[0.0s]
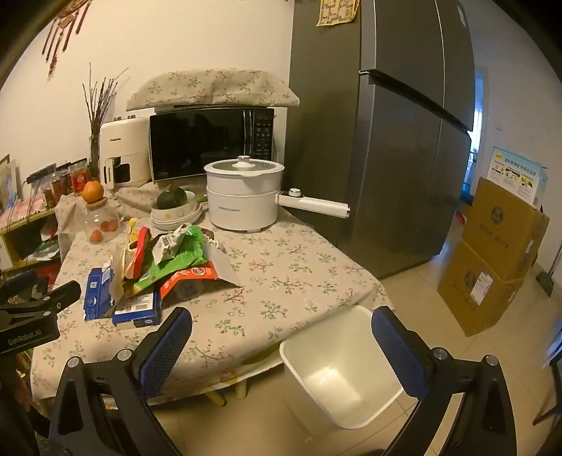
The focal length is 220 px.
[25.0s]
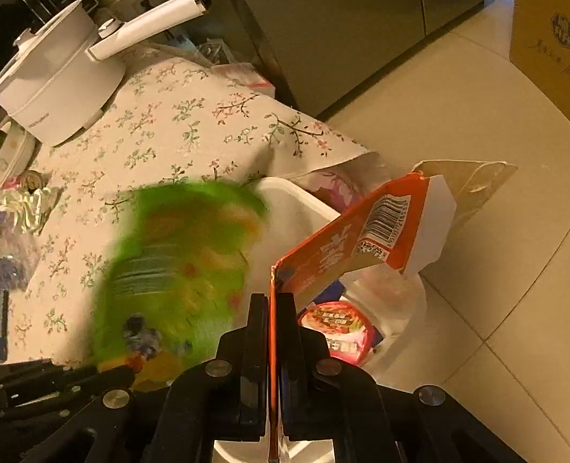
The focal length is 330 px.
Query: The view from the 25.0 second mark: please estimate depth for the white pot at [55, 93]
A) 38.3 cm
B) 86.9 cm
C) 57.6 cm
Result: A
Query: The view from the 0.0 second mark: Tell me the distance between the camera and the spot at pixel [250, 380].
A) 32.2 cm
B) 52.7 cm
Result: B
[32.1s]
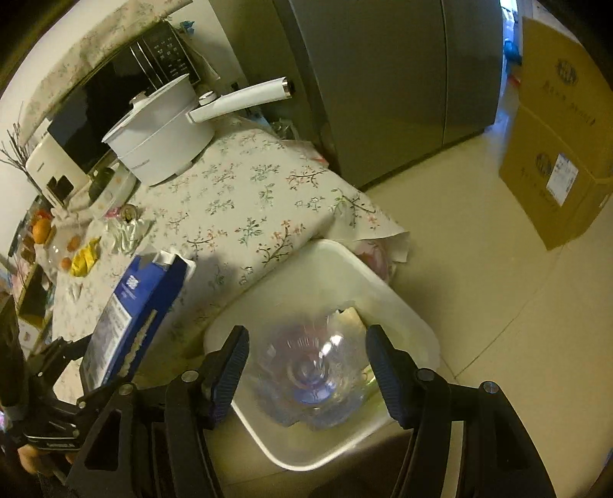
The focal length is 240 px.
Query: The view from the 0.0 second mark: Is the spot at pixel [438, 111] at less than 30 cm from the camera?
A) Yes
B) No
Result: B
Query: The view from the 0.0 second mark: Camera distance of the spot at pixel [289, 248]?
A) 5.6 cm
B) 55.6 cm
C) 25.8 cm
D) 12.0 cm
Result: B
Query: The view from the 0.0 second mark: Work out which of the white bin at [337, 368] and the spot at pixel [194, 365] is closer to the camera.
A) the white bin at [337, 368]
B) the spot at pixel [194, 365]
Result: B
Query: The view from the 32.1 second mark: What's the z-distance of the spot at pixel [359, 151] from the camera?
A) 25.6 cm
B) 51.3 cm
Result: B
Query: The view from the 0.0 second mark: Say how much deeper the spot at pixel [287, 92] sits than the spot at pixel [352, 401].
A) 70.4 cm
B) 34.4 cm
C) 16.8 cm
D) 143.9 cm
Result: C
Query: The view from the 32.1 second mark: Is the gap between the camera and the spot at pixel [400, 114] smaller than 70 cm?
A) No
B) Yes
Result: B
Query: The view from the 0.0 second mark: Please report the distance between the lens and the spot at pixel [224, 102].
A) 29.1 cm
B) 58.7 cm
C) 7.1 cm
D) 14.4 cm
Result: B
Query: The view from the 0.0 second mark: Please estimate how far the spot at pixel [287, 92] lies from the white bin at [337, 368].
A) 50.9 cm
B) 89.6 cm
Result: B
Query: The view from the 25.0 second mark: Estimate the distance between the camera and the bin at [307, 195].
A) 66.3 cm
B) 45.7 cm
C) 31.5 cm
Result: C
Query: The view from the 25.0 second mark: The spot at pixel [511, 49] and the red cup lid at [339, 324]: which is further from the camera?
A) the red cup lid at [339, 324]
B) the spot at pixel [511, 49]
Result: B
